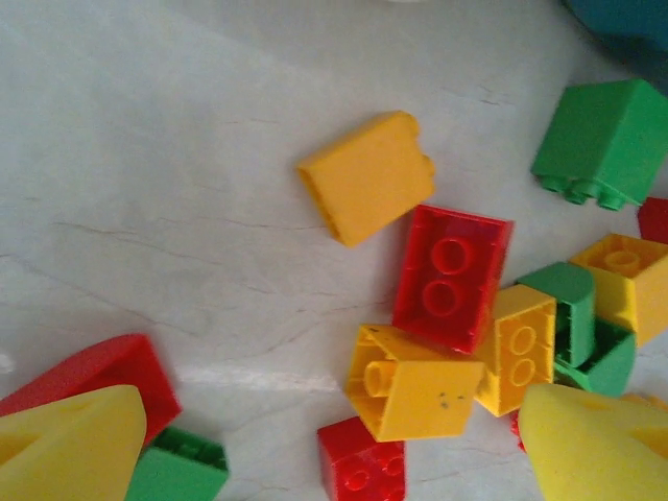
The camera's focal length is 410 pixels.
In this photo, the way the green brick at x=600, y=141 must go, left or right, to reach the smooth orange brick at x=365, y=174 is left.
From the camera's view, relative to the green brick at x=600, y=141, the yellow brick at x=418, y=391 is on the left.
The side of the image the green brick at x=600, y=141 must move toward to reach the ringed red brick at x=451, y=277 is the left.
The way the ringed red brick at x=451, y=277 must go, vertically in the frame, to land at the green brick at x=600, y=141 is up.
Vertical direction in the photo, the smooth orange brick at x=365, y=174 to the ringed red brick at x=451, y=277: down.
The answer for where the green brick at x=600, y=141 is vertically in the image relative to the yellow brick at x=418, y=391 is up.
